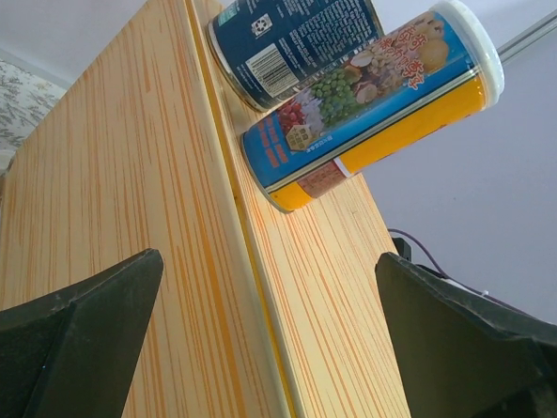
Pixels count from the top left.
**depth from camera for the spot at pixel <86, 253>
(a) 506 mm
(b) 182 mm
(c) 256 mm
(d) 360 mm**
(c)

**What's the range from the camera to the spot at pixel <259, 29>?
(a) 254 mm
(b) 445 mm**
(a)

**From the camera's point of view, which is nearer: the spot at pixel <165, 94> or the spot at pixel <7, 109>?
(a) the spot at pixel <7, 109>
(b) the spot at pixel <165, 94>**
(b)

